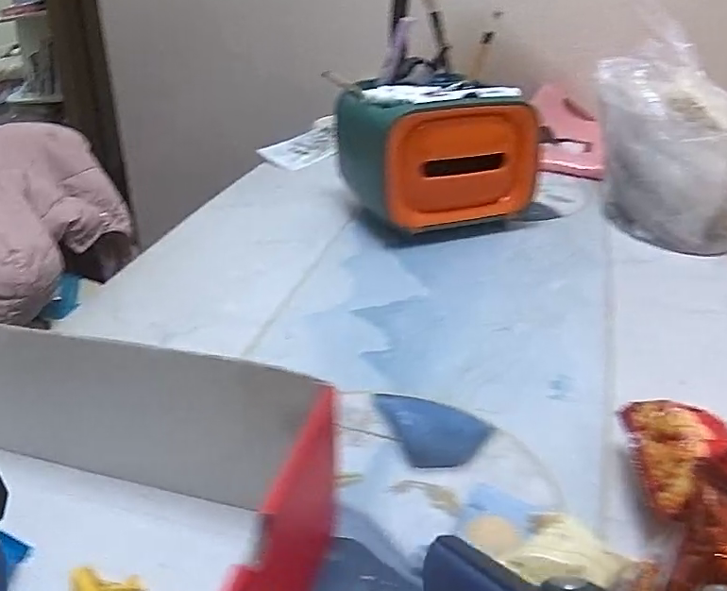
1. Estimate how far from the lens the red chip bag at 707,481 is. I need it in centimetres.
33.6 centimetres
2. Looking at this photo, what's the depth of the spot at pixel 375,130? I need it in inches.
26.9 inches
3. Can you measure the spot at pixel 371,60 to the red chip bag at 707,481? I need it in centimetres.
98.7 centimetres
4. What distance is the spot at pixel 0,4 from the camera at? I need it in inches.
130.6 inches
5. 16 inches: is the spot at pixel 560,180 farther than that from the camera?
yes
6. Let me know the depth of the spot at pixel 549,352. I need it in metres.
0.572 metres
